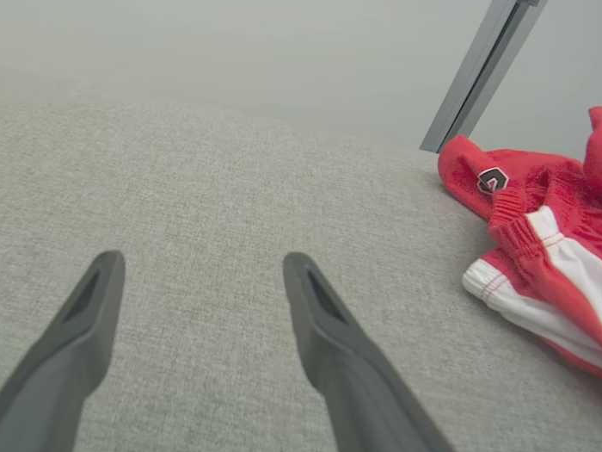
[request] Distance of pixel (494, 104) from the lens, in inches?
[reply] around 27.2 inches
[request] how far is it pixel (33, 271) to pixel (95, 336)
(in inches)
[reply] around 5.0 inches
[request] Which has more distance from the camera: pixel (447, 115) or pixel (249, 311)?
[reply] pixel (447, 115)
